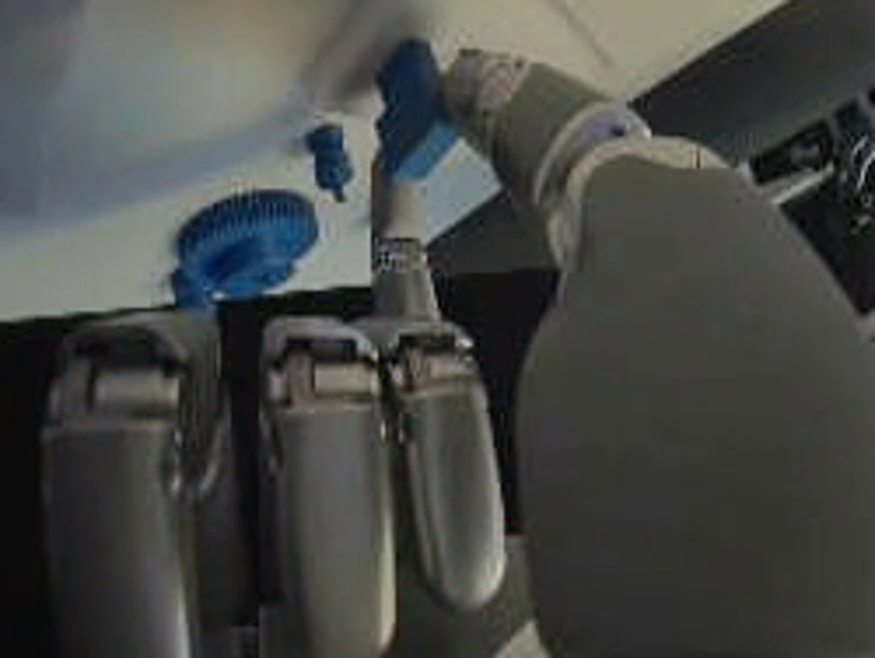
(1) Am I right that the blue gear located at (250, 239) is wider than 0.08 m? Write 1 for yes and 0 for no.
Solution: 0
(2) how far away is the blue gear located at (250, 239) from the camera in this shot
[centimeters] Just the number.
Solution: 17.9
